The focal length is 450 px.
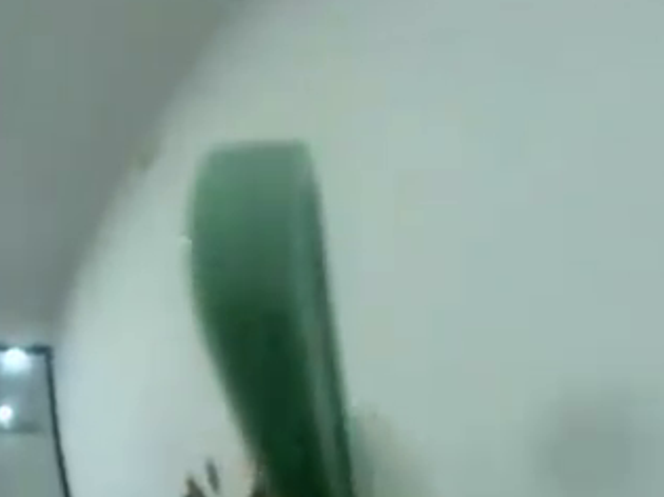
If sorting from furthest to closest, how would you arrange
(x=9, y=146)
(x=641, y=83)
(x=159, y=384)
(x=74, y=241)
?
(x=74, y=241)
(x=9, y=146)
(x=159, y=384)
(x=641, y=83)

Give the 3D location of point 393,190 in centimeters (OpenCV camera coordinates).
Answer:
(10.6, -10.3, 76.7)

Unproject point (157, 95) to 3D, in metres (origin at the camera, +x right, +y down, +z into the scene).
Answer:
(-0.689, -0.625, 1.598)

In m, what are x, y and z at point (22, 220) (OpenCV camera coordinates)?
(-1.458, -0.187, 1.723)

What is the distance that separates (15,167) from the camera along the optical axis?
1503 millimetres

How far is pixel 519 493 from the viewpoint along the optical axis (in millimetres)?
504

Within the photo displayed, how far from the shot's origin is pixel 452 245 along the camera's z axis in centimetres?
66.6

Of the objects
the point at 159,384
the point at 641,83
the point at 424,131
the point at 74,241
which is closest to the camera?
the point at 641,83

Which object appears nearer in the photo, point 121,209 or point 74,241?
point 121,209

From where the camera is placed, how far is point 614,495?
0.414 m

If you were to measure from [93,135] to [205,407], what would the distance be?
1.232m

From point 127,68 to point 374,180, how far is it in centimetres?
119.2

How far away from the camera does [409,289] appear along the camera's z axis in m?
0.704

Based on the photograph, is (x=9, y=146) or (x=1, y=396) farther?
(x=1, y=396)

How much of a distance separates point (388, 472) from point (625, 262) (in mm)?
489

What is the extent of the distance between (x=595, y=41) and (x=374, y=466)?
0.789 m

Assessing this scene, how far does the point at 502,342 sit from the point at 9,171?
191.2 centimetres

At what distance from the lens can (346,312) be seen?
2.579 feet

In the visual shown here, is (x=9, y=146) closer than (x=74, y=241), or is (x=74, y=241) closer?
(x=9, y=146)

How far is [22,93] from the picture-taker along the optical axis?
4.191ft

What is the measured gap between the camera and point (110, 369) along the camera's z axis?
1569 mm

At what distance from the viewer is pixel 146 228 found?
149.5 cm

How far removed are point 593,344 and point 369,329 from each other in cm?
37.1
